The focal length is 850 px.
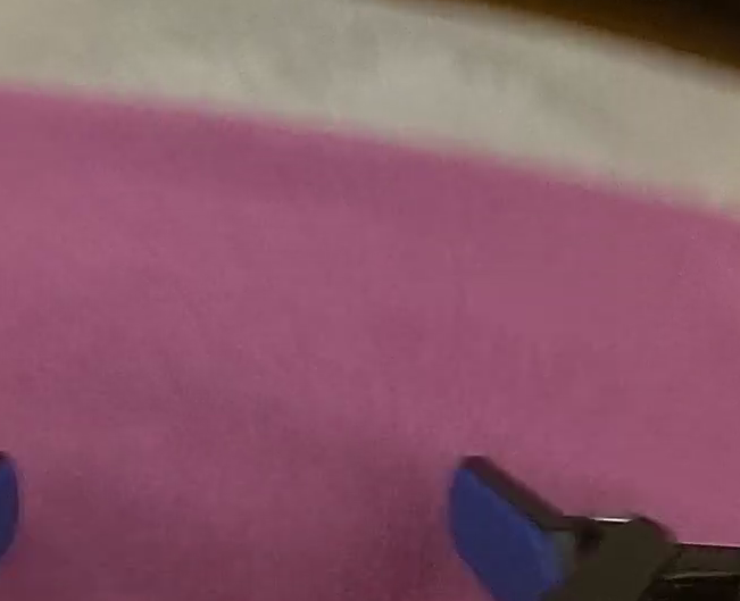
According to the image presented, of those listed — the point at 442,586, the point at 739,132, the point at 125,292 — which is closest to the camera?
the point at 442,586

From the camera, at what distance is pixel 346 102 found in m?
0.262

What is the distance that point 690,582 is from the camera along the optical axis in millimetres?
84

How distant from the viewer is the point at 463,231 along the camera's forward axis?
0.231m

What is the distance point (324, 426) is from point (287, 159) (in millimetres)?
90

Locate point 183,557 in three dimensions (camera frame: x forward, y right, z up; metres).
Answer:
(0.157, -0.036, -0.051)

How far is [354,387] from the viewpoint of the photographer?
19.1 centimetres

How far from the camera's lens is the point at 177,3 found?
29.0cm

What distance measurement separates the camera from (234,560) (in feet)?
0.521

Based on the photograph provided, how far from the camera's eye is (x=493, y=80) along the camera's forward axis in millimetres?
284

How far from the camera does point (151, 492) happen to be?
165 millimetres

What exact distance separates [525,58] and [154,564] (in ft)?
0.737

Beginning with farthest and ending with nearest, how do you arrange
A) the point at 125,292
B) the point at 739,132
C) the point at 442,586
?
the point at 739,132, the point at 125,292, the point at 442,586

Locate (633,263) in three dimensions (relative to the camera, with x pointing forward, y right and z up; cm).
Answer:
(23.5, 7.7, 1.0)

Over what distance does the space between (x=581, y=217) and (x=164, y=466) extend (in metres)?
0.142

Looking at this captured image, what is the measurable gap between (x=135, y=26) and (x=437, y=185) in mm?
123

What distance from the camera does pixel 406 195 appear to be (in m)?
0.237

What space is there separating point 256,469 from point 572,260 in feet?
0.359

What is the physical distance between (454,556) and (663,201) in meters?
0.144

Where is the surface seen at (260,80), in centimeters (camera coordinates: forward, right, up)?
(26.3, -3.4, 7.1)

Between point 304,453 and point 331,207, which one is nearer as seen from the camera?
point 304,453

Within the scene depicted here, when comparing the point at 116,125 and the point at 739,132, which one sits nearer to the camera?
the point at 116,125

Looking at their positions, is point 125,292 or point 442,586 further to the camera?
point 125,292
